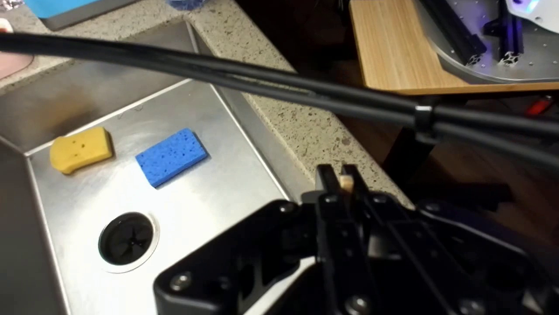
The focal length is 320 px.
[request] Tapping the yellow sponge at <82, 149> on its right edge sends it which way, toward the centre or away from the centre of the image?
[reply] Away from the centre.
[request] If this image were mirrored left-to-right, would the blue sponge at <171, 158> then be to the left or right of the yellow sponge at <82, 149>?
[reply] Left.
